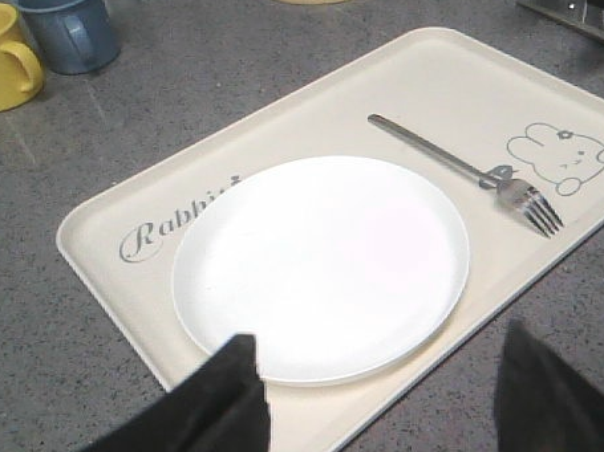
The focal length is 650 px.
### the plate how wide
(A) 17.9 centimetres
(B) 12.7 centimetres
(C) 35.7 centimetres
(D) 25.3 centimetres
A

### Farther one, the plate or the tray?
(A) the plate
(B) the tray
B

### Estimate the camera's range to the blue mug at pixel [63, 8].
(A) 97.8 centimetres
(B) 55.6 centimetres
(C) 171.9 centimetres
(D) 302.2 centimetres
B

